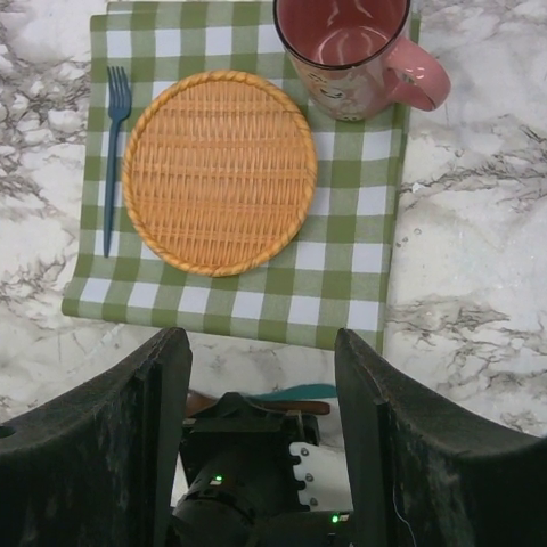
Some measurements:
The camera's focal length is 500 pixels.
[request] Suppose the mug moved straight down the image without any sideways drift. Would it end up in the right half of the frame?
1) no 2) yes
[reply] 2
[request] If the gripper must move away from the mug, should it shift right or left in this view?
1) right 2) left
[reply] 2
